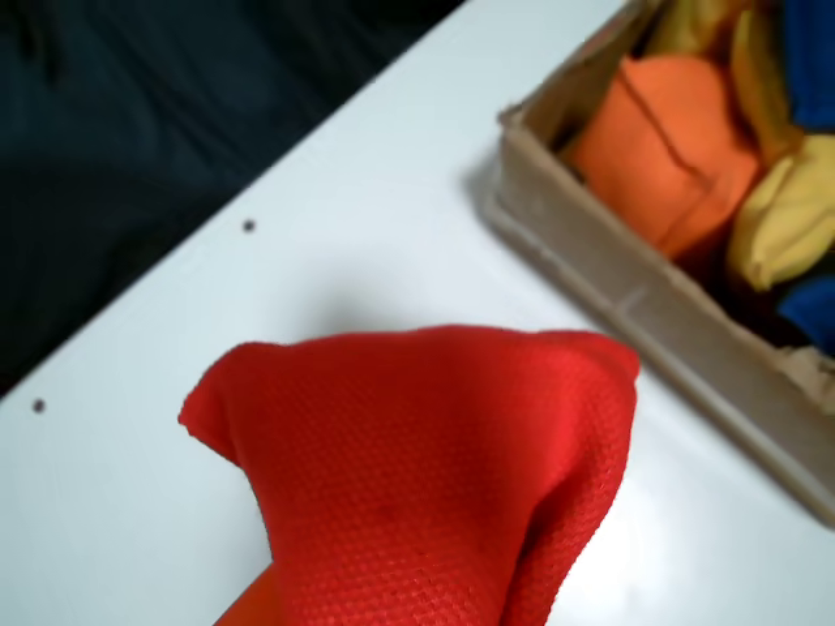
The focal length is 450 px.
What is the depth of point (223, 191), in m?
0.33
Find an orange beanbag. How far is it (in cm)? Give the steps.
Pixel: (666, 153)
Edges: (600, 109), (745, 193)
Apparent span = √((745 − 600)² + (193 − 109)²) = 168 px
Physical span ≈ 5.2 cm
Depth = focal length × physical span ÷ apparent span = 450 × 5.2 ÷ 168 = 13.9 cm
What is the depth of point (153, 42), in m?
0.30
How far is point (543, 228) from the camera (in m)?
0.20
